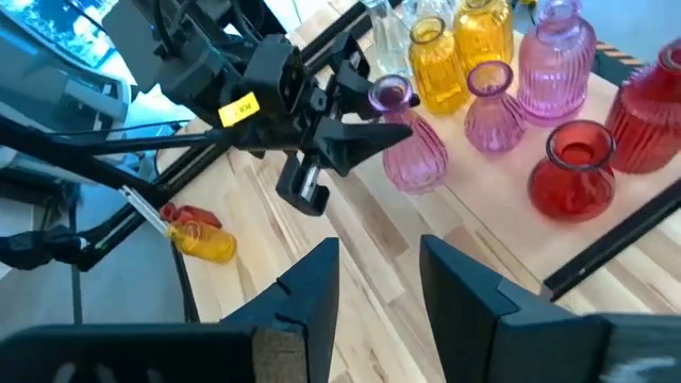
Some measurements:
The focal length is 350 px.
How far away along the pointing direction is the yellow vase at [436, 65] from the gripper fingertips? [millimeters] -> around 296 mm
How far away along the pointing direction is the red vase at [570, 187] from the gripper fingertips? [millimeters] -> around 169 mm
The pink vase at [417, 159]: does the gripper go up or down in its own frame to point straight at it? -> down
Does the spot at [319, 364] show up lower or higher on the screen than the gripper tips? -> lower
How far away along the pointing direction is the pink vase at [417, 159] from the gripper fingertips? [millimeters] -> around 238 mm
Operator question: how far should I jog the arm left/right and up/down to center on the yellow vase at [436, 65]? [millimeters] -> right: 83 mm, up: 53 mm
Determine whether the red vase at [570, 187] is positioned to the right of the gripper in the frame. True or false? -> true
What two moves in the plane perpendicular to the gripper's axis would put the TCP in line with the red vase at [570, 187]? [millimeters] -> right: 171 mm, down: 40 mm
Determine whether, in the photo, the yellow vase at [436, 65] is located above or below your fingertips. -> above
